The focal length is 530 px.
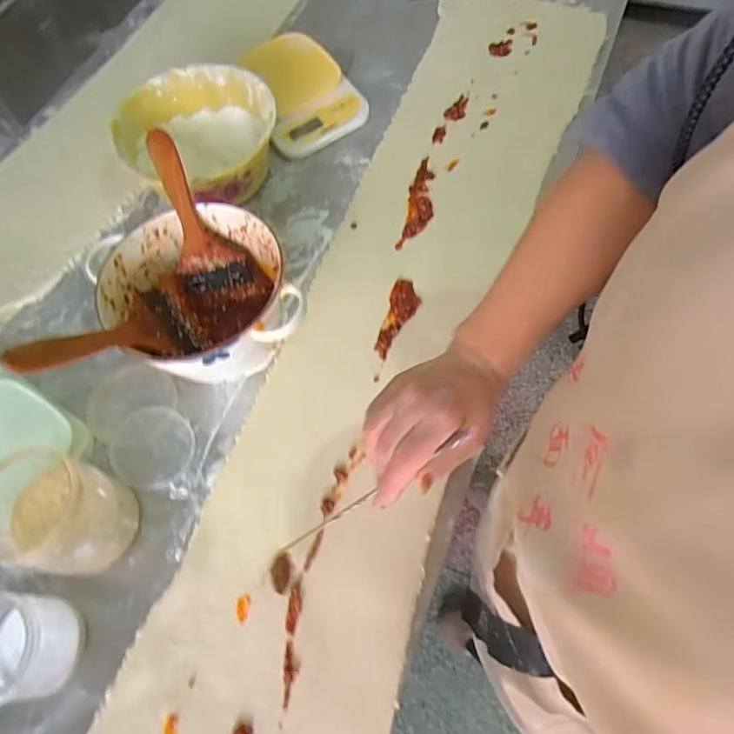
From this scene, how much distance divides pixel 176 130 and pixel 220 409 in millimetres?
418

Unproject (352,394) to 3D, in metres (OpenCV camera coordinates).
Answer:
(-0.016, 0.030, 0.575)

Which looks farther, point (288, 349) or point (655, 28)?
point (655, 28)

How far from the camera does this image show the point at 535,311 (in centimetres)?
39.6

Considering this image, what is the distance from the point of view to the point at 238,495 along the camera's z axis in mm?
538

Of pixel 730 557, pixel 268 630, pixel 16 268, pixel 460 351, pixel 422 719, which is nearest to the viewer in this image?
pixel 730 557

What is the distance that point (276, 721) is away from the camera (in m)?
0.450

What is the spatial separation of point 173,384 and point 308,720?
1.190 ft

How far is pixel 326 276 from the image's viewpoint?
25.22 inches

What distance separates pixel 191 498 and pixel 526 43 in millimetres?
802

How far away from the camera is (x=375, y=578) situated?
1.620 ft

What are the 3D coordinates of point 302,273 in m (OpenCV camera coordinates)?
(-0.080, -0.116, 0.654)

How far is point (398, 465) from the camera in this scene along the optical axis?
38.0 cm

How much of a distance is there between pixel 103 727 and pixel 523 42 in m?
0.997

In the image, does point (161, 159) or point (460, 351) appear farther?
point (161, 159)

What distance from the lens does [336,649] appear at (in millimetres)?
469

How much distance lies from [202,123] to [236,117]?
49mm

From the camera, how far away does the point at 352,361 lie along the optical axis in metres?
0.589

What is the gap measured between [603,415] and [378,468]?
0.194 metres

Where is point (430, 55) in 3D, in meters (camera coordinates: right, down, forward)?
(0.096, -0.470, 0.797)

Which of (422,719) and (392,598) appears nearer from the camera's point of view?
(392,598)

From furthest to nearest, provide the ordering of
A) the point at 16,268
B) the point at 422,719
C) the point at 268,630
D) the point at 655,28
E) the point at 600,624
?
the point at 655,28 → the point at 422,719 → the point at 16,268 → the point at 268,630 → the point at 600,624

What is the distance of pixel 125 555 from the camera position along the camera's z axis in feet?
1.756
